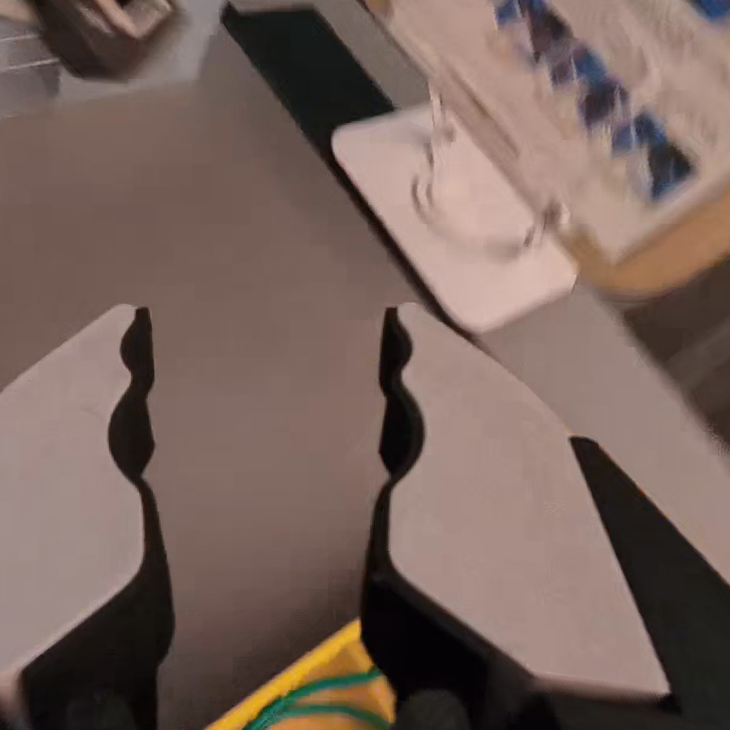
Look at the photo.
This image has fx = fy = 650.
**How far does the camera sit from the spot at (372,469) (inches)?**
Roughly 18.1 inches.

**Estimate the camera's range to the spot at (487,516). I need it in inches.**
Roughly 3.3 inches.

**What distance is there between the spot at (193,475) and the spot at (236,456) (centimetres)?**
Roughly 3.1 centimetres.

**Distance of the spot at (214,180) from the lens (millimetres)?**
Roughly 519 millimetres.

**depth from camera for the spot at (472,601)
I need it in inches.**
Roughly 2.9 inches.

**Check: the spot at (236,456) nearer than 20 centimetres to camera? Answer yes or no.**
No.

